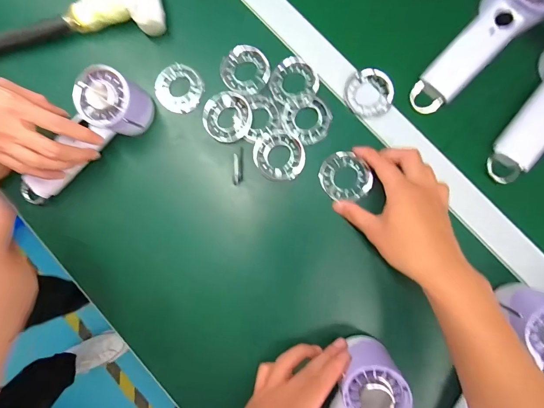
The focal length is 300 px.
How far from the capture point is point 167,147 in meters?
0.40

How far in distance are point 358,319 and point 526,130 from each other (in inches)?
11.73

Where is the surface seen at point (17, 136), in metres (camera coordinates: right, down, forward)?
(-0.256, -0.068, 0.285)

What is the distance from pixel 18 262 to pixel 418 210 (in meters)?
0.36

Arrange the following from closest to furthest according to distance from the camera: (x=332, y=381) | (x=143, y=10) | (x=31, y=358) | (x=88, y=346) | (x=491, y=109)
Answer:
(x=332, y=381) < (x=143, y=10) < (x=491, y=109) < (x=31, y=358) < (x=88, y=346)

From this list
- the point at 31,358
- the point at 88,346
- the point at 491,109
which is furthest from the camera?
the point at 88,346

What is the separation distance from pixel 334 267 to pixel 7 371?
1.07 meters

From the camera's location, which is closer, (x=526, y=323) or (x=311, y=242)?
(x=526, y=323)

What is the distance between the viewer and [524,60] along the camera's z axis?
39.9 cm

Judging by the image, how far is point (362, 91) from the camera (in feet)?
1.28

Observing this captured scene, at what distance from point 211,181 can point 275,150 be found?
4.42 inches

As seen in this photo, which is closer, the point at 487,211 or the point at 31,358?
the point at 487,211

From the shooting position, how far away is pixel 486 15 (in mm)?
366

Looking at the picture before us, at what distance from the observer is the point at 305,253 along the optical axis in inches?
17.45

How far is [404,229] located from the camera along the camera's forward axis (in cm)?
31.0

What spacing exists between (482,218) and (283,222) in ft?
0.79

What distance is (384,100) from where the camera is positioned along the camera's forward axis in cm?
38.9

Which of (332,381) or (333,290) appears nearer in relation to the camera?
(332,381)

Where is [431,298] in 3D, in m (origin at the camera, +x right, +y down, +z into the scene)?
(0.142, 0.085, 0.289)

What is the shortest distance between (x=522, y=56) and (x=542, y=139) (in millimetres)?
112

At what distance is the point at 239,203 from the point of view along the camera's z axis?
17.47 inches

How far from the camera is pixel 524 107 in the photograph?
0.38 m

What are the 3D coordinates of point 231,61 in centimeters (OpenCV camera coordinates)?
(-5.3, -18.0, 38.1)
